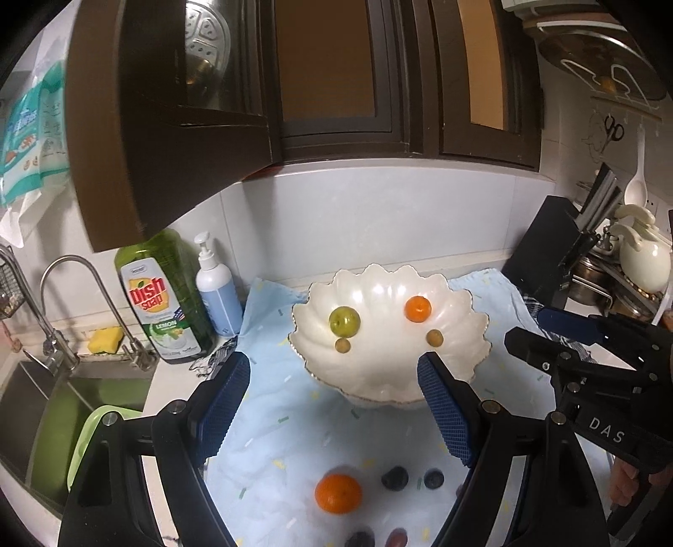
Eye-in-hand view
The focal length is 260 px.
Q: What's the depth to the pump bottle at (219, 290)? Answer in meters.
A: approximately 0.362 meters
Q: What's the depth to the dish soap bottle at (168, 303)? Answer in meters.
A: approximately 0.311 meters
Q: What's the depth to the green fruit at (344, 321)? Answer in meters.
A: approximately 0.379 meters
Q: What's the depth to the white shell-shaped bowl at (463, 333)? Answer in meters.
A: approximately 0.348 meters
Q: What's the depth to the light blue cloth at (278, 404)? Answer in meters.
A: approximately 0.306 meters
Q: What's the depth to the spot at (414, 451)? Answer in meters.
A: approximately 0.240 meters
